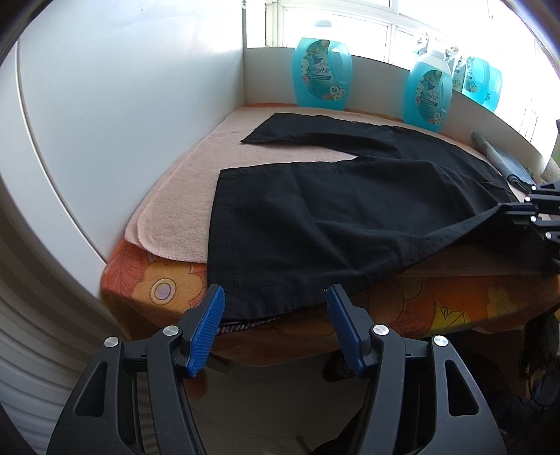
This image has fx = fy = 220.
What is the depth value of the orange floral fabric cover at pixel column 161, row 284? approx. 162 mm
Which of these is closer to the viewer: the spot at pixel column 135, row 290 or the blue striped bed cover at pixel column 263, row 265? blue striped bed cover not visible
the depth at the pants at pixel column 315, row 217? approx. 203 mm
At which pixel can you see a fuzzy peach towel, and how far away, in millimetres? column 196, row 168, 283 mm
